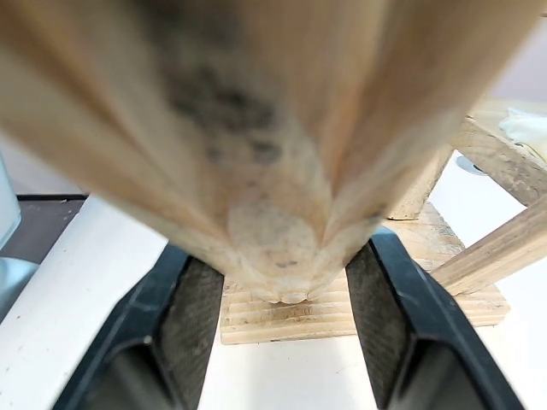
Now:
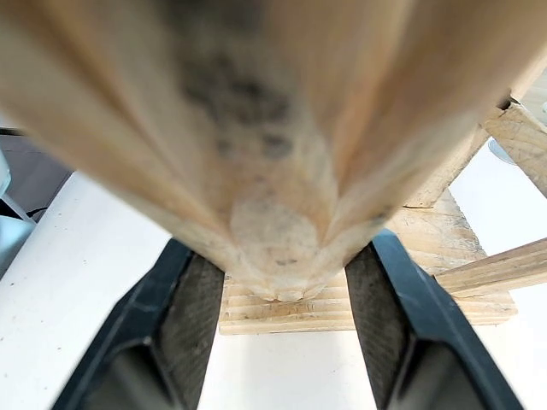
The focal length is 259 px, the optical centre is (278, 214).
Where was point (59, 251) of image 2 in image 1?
[63, 283]
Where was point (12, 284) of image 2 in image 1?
[18, 317]
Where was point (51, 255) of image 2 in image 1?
[56, 288]
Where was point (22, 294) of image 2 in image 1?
[27, 326]
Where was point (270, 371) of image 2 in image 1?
[273, 380]
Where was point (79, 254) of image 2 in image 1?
[83, 285]
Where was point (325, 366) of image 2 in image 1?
[327, 370]
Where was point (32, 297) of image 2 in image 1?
[36, 328]
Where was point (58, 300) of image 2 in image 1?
[62, 328]
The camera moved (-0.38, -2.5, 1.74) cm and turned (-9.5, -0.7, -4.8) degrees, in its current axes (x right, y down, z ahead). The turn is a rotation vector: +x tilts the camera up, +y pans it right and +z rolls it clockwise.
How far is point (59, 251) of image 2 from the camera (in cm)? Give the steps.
Match in image 1: (63, 283)
Lens distortion: small
With the camera's turn undone = (63, 283) rotated by (9.5, 0.7, 4.8) degrees = (70, 221)
Shift in y = 221 − 251 = -30 px
Pixels from centre = 221 − 214 = 7 px
Depth = (focal length × move down − pixels from centre × move ahead) / shift = (259 × (-2.5) − 7 × 1.74) / (-30) = (-647.5 − 12.18) / (-30) = -659.68 / (-30) = 22.0 cm
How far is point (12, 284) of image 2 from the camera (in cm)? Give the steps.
Match in image 1: (18, 317)
Lens distortion: small
With the camera's turn undone = (18, 317) rotated by (9.5, 0.7, 4.8) degrees = (30, 249)
Shift in y = 249 − 284 = -35 px
Pixels from centre = 249 − 214 = 35 px
Depth = (focal length × move down − pixels from centre × move ahead) / shift = (259 × (-2.5) − 35 × 1.74) / (-35) = (-647.5 − 60.9) / (-35) = -708.4 / (-35) = 20.2 cm
